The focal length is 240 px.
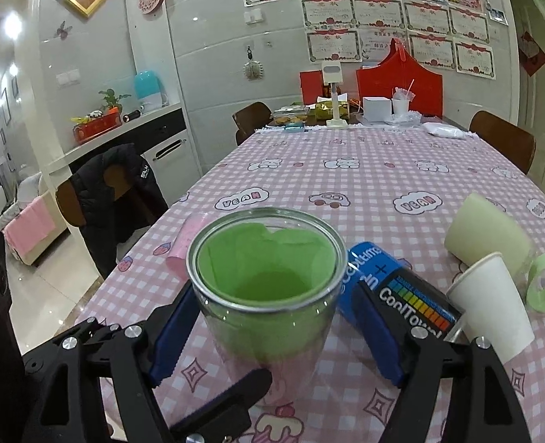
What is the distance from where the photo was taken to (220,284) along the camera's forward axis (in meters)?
0.11

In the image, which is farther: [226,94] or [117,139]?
[226,94]

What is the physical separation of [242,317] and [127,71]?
1.78m

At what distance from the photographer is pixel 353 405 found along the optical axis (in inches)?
5.42

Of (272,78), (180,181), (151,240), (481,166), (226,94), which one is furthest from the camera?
(180,181)

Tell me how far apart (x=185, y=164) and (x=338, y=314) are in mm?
1466

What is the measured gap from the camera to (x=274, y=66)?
1121 millimetres

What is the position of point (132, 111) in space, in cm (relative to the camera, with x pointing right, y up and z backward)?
(-87.3, 67.9, -121.4)

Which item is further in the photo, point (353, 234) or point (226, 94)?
point (226, 94)

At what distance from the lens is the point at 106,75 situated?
102.8cm

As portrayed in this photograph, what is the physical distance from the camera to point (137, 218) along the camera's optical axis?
3.305ft

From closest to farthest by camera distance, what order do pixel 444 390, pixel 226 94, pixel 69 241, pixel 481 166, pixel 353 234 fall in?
pixel 444 390 → pixel 353 234 → pixel 481 166 → pixel 226 94 → pixel 69 241

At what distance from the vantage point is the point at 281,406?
0.15m

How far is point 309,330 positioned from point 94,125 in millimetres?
1282

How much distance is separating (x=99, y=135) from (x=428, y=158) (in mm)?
1274

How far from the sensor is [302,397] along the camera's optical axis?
0.498ft

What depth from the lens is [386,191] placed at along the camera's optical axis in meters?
0.38

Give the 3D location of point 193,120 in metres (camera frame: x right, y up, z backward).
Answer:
(-0.516, 0.654, -1.430)

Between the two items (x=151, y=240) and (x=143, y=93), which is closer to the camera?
(x=151, y=240)

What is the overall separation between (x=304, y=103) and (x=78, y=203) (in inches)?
42.26

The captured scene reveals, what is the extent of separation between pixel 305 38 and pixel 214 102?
66.5 cm

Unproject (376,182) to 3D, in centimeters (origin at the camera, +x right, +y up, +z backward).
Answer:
(18.9, 7.2, -41.2)

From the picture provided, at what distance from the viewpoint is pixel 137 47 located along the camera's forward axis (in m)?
1.13
